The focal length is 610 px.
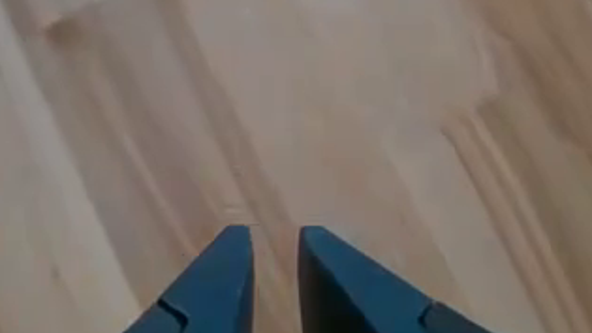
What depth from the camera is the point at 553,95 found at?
0.608 ft

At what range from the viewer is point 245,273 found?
84 mm

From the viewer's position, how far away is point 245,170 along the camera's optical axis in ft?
0.606

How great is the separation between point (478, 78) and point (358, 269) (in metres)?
0.115

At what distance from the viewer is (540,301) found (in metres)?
0.179

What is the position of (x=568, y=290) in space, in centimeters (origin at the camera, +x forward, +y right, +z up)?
(18.0, 7.4, -3.4)

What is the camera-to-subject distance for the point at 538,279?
18.0 centimetres

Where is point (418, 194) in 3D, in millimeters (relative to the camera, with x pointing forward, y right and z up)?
(183, 35, -8)

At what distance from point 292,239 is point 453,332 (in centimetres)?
11.3

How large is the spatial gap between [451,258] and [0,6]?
0.534 feet

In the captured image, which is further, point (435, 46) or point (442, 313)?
point (435, 46)

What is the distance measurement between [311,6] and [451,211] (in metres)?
0.074

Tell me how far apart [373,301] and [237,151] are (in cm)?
11.3

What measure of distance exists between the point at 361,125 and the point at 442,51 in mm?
32

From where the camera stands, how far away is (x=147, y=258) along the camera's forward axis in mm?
182

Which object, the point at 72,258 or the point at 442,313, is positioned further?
the point at 72,258

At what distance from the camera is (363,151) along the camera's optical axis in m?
0.185

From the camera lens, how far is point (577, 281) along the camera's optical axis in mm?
180

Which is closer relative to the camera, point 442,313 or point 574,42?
point 442,313

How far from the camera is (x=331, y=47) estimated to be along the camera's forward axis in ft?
0.616

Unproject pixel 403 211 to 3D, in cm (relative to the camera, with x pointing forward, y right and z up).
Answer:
(18.3, 3.0, -1.3)
